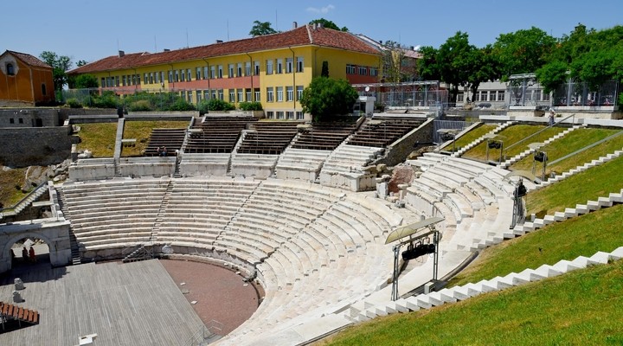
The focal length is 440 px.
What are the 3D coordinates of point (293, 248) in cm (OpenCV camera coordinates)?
(-97, 412, 2381)

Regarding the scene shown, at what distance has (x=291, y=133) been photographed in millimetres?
38938

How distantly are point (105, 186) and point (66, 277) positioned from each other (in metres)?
9.56

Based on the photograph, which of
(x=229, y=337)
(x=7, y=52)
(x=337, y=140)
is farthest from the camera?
(x=7, y=52)

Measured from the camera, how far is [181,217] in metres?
29.9

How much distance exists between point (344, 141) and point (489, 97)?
32.8 metres

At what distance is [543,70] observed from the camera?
3120 centimetres

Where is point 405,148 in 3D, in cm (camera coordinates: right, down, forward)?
(700, -184, 3262)

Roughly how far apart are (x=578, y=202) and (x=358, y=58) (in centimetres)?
3553

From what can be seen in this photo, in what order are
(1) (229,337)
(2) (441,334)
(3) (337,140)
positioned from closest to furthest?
(2) (441,334), (1) (229,337), (3) (337,140)

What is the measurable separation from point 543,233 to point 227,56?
42232 millimetres

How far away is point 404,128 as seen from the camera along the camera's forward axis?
34.1 meters

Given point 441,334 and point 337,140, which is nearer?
point 441,334

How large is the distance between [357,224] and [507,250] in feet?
35.4

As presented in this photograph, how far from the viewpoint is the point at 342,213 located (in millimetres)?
25625

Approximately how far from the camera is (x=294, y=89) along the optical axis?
145ft

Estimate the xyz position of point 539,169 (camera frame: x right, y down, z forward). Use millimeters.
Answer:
(10893, -145, 20906)

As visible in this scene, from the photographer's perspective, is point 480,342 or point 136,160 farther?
point 136,160

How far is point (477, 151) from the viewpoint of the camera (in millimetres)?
27250

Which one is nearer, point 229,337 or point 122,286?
point 229,337

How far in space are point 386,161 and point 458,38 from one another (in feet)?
67.8

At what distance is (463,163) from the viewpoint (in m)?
26.3

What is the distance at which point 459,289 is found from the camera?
422 inches
